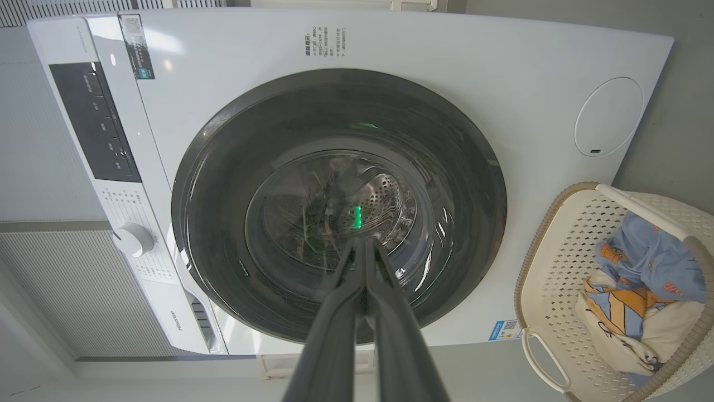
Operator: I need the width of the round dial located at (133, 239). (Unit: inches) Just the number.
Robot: 2.0
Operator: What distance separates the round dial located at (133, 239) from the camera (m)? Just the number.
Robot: 0.388
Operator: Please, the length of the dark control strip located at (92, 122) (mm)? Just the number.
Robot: 142
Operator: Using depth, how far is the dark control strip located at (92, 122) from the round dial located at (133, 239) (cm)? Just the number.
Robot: 16.4
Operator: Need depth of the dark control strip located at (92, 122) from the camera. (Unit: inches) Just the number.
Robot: 12.6
